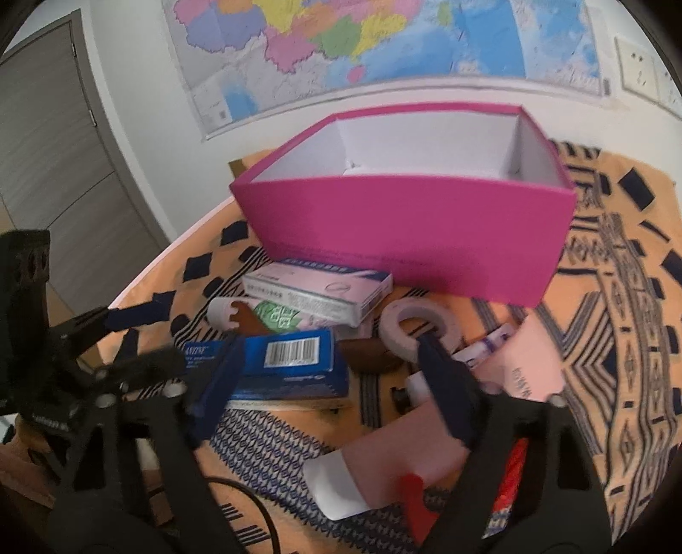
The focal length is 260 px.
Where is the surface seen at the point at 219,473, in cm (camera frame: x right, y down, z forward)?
(-7.9, 14.6, 13.1)

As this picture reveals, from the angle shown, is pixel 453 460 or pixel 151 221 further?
pixel 151 221

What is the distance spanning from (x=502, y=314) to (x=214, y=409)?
0.650ft

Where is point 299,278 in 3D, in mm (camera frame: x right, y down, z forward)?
(-26, 8, 216)

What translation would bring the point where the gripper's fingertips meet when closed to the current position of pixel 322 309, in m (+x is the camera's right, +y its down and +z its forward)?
(-0.007, -0.007, 0.057)

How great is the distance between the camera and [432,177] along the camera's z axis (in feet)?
0.45

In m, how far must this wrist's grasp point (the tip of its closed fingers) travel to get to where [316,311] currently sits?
0.06

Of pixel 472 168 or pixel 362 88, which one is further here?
pixel 362 88

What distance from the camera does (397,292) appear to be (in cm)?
22.1

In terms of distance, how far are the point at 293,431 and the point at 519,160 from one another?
40.2 cm

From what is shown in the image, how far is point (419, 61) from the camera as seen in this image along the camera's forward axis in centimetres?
28.5

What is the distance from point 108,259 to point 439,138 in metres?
1.45

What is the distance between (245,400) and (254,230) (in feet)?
0.59

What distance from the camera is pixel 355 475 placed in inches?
3.78

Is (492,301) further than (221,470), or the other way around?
(492,301)

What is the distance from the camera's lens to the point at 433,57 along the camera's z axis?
0.880ft

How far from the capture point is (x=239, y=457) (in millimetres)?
139

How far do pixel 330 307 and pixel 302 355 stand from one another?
0.06 metres

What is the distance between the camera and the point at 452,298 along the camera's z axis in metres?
0.20

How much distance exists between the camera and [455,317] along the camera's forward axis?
174 millimetres

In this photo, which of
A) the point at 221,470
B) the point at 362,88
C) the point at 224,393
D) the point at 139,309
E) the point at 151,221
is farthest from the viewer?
the point at 151,221

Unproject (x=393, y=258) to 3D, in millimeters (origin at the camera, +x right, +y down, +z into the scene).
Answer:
(49, -8, 203)

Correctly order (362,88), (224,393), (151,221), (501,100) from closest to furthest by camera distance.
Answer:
(224,393), (501,100), (362,88), (151,221)

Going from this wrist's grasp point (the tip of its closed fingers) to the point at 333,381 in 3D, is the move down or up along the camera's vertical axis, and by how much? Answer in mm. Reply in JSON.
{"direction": "down", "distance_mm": 23}

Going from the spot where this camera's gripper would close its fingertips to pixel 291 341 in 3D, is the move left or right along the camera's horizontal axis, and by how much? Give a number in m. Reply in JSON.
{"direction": "left", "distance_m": 0.023}

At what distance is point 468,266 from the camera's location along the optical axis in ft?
0.56

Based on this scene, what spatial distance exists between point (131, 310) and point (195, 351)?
83 millimetres
